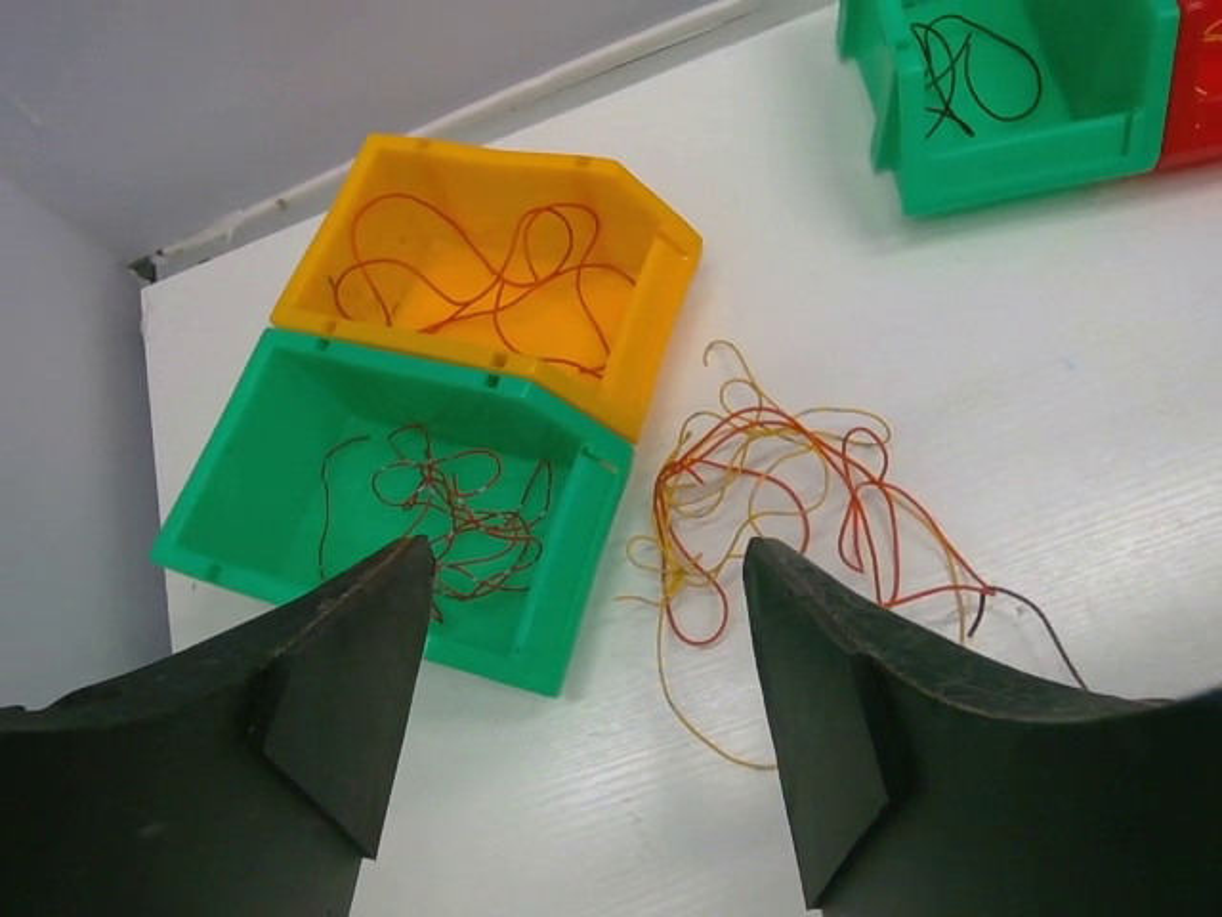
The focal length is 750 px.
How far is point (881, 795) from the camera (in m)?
0.07
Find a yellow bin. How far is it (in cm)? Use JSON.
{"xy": [541, 268], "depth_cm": 42.9}
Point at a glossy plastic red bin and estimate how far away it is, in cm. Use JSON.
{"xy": [1194, 115], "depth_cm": 34.8}
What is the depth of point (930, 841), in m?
0.06
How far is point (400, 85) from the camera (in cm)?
47.7
